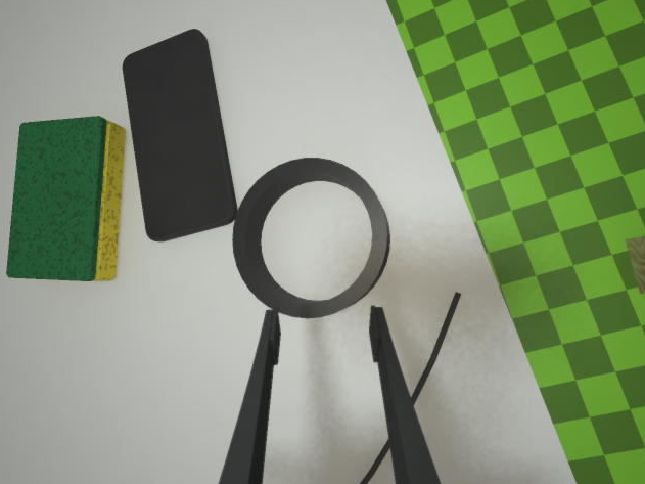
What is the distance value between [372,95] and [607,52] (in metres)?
0.13

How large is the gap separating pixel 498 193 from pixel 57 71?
34.6 cm

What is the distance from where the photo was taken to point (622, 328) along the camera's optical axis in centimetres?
19.6

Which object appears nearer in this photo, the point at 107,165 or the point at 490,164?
the point at 490,164

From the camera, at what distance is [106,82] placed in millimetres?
290

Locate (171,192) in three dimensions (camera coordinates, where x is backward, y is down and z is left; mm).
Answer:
(-258, -34, 104)

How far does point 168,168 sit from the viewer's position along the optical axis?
26.0 centimetres

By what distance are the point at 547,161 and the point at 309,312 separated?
15.9 cm

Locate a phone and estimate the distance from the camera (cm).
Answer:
[178,138], 26.0 cm

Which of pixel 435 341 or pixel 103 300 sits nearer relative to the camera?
pixel 435 341

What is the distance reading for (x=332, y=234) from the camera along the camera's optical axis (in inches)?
9.28

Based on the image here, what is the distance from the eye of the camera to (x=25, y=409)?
0.28 m

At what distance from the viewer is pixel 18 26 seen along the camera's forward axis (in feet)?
1.04

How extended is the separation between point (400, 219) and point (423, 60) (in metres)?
0.10

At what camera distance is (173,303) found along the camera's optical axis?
0.26 m

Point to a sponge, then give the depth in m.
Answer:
[66,200], 0.260 m

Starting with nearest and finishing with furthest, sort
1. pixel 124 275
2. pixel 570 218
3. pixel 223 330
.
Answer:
1. pixel 570 218
2. pixel 223 330
3. pixel 124 275

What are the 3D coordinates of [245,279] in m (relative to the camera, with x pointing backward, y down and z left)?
(-0.222, 0.023, 0.045)

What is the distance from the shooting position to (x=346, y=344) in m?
0.23
